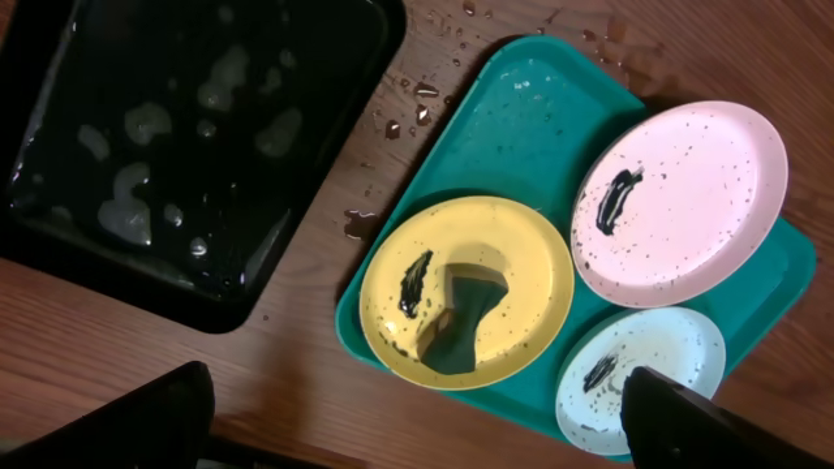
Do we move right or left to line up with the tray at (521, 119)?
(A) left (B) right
B
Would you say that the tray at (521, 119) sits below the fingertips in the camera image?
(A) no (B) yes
A
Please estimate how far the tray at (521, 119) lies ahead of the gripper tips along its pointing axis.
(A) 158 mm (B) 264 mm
B
